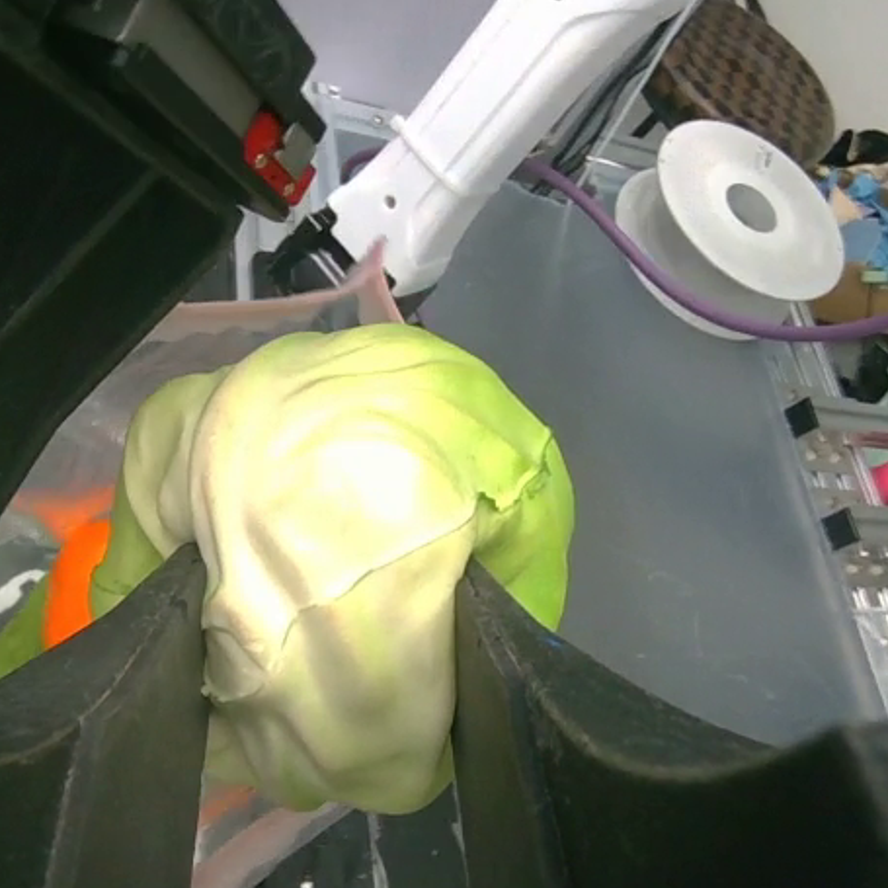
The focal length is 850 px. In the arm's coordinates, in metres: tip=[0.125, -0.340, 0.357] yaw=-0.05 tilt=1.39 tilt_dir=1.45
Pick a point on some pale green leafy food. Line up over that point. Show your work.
Pale green leafy food: pixel (348, 496)
Spot straight below the gripper: (328, 565)
Gap right in the image: about -0.007 m (measured in the arm's xy plane; from this camera angle, the point appears right of the landing spot)
Gap up in the image: about 0.000 m
Image right, in the arm's axes = (cos(yaw), sin(yaw)) = (cos(-0.05), sin(-0.05)) = (0.999, -0.050)
Image up, in the arm's axes = (-sin(yaw), cos(yaw)) = (0.050, 0.999)
Move = gap right * image right + gap up * image up = -0.007 * (0.999, -0.050) + 0.000 * (0.050, 0.999) = (-0.007, 0.000) m
Target = tip + move = (0.125, -0.340) + (-0.007, 0.000) = (0.118, -0.340) m
Length of the move = sqrt((-0.007)^2 + 0.000^2) = 0.007 m
Lined up already (within 0.02 m)? 0.007 < 0.02, so yes
